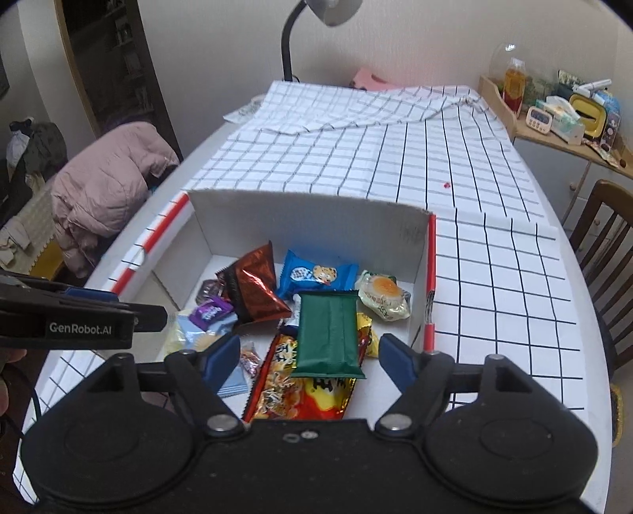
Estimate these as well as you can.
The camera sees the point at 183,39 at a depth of 0.791 m.
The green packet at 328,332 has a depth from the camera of 0.227 m.
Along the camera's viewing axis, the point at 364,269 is 0.339 m out.
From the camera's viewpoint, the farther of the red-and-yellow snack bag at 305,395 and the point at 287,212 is the point at 287,212.
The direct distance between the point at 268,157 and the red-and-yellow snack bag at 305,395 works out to 0.490 m.
